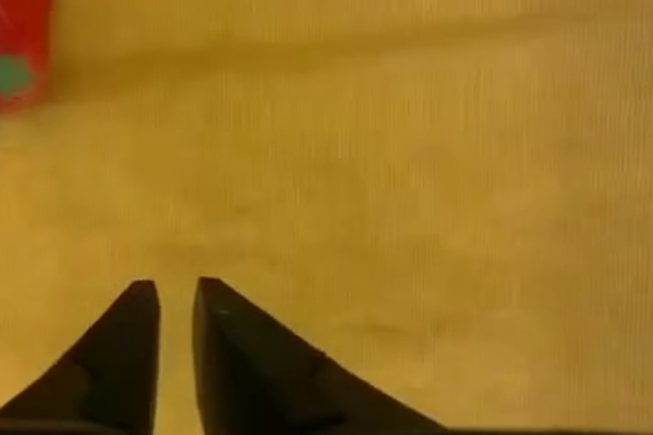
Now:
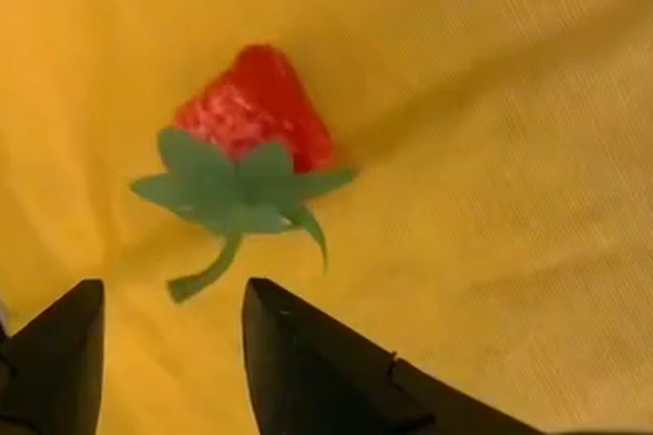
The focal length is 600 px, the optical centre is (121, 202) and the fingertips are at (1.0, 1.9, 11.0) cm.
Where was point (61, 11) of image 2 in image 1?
out of view
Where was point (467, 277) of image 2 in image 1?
[145, 230]
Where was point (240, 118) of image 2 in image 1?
out of view
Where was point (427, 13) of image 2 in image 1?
out of view
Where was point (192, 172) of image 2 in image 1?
out of view
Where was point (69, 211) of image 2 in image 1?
out of view
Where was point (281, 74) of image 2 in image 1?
out of view
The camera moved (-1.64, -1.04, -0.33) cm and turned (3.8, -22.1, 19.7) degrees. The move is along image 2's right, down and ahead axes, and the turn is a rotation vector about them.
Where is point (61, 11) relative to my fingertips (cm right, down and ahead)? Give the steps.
In image 1: out of view, so can't triangulate
Estimated depth ≈ 15.1 cm
Right of the camera = (x - centre x) · depth / focal length = (61 - 121) · 15.1 / 600 = -1.5 cm
Down from the camera = (y - centre y) · depth / focal length = (11 - 202) · 15.1 / 600 = -4.8 cm
From the fingertips = (right, down, depth) - fingertips = (-1.5, -4.8, 15.1) - (1.0, 1.9, 11.0) = (-2.5, -6.7, 4.1) cm
Is that point where the fingertips would close? no
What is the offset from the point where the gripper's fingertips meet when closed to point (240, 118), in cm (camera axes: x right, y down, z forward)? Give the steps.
In image 1: out of view, so can't triangulate
Estimated depth ≈ 11.3 cm
Right of the camera = (x - centre x) · depth / focal length = (240 - 121) · 11.3 / 600 = 2.2 cm
Down from the camera = (y - centre y) · depth / focal length = (118 - 202) · 11.3 / 600 = -1.6 cm
From the fingertips = (right, down, depth) - fingertips = (2.2, -1.6, 11.3) - (1.0, 1.9, 11.0) = (1.2, -3.5, 0.3) cm
Is that point where the fingertips would close? no
